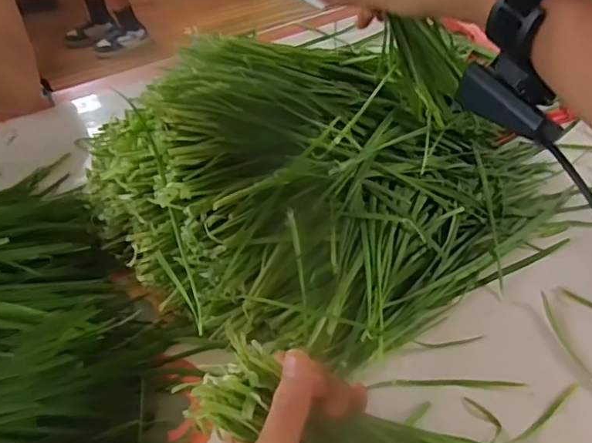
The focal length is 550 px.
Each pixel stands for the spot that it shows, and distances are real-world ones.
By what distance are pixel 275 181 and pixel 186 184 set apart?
65mm

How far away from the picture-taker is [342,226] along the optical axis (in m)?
0.42

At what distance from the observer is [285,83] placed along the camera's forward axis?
47.3 centimetres

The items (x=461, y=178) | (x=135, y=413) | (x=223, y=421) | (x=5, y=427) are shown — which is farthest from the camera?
(x=461, y=178)

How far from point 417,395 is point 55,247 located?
30.8 cm

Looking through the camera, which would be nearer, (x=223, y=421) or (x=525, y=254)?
(x=223, y=421)

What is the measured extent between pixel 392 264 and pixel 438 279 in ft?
0.14

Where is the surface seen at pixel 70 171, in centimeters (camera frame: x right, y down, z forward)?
(-23.6, -5.3, 59.4)

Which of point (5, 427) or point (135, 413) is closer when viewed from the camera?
point (5, 427)

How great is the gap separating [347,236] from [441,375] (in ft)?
0.41

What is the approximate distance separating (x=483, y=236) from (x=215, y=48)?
294mm

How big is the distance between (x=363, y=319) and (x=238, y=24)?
2.32 meters

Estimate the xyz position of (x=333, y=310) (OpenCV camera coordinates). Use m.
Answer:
(0.027, 0.065, 0.395)

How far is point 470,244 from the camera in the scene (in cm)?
45.3

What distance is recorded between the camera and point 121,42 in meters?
2.33

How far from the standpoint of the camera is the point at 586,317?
399mm

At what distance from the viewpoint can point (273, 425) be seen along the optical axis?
272 millimetres

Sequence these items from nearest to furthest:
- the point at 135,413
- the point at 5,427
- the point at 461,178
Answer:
the point at 5,427 < the point at 135,413 < the point at 461,178

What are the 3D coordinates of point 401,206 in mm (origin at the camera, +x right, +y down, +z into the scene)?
(86, -12, 439)

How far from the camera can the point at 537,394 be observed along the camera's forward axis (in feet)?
1.19

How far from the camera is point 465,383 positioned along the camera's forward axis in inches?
14.77

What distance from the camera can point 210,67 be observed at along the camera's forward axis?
48.1 cm

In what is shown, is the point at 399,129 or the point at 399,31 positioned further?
the point at 399,129
